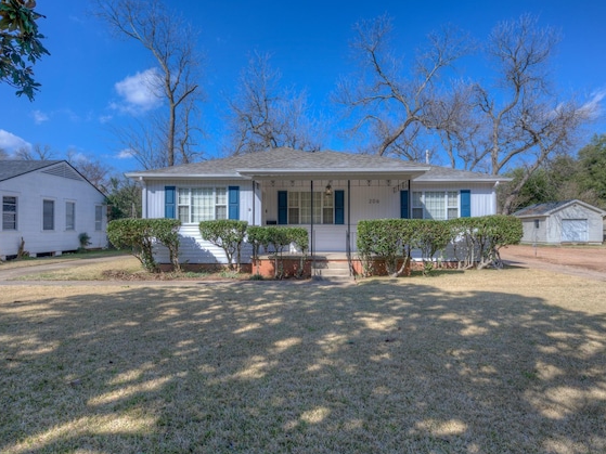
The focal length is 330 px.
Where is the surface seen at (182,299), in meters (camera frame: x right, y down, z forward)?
(-2.38, 1.43, 6.45)

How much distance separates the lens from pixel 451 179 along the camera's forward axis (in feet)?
37.2

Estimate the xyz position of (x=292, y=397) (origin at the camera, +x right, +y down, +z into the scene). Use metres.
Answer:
(-0.09, 1.44, 2.76)

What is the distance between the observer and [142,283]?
8.47 meters

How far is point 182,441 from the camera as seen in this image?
2.17 m

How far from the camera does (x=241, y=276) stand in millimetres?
9443

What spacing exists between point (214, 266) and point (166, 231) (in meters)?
2.03

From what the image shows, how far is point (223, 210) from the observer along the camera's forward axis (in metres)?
11.3

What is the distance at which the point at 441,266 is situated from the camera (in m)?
11.0

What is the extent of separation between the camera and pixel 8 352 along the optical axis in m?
3.67

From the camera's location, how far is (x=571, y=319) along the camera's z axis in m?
5.01

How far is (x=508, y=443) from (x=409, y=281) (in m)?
6.58

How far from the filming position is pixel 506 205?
79.5 feet

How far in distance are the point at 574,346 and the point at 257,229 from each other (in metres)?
7.09

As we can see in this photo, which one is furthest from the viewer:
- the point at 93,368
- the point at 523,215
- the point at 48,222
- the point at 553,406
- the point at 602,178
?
the point at 602,178

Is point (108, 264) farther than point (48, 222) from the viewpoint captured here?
No

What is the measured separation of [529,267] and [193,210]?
12151 mm

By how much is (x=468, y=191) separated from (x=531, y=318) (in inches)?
291

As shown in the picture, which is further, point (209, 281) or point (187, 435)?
point (209, 281)

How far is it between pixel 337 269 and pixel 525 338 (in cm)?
591

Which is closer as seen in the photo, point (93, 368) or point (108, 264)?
point (93, 368)

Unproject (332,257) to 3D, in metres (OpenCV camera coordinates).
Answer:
(0.91, 0.94, 10.18)

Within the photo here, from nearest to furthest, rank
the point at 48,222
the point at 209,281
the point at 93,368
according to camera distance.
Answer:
the point at 93,368 < the point at 209,281 < the point at 48,222
